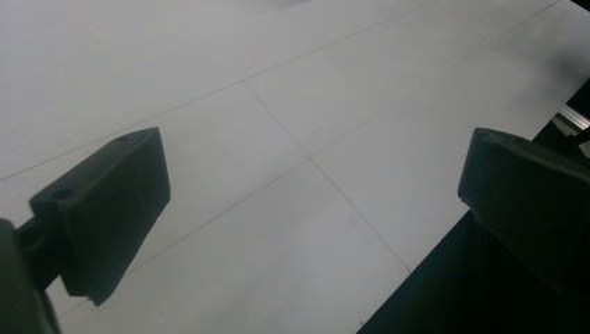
Along the camera's viewing axis, the surface at x=50, y=153 is 0.195 m out.
A straight line from the surface at x=530, y=113 to the surface at x=349, y=233 would be 0.262 m long.
The camera is separated from the surface at x=46, y=68 by 0.227 m.
Looking through the camera, the surface at x=530, y=113 is about 0.321 m away.
